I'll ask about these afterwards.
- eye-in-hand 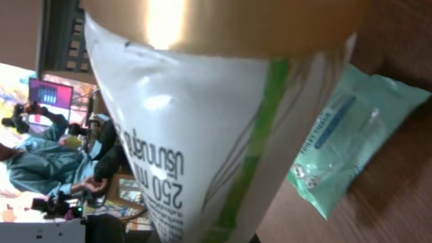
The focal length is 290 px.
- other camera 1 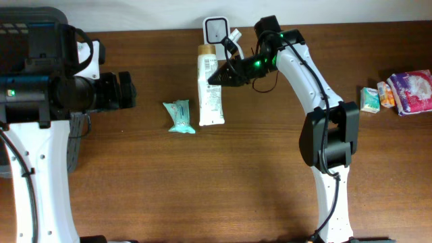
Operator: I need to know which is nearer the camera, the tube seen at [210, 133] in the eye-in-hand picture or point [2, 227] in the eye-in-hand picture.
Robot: The tube seen at [210, 133] in the eye-in-hand picture
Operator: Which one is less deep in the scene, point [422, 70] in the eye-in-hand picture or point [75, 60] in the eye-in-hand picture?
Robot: Point [422, 70] in the eye-in-hand picture
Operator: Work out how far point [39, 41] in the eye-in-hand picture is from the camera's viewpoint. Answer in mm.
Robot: 406 mm
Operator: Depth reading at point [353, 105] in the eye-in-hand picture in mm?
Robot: 230 mm
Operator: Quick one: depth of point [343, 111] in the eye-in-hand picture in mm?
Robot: 234 mm
